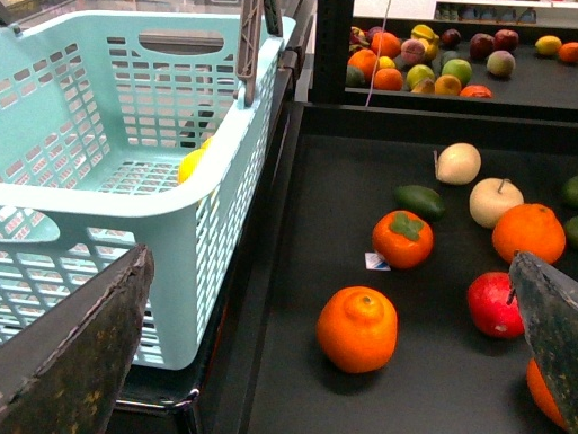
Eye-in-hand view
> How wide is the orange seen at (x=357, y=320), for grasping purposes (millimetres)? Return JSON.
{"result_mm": 89}
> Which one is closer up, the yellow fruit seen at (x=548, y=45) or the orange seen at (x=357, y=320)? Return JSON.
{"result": "orange"}
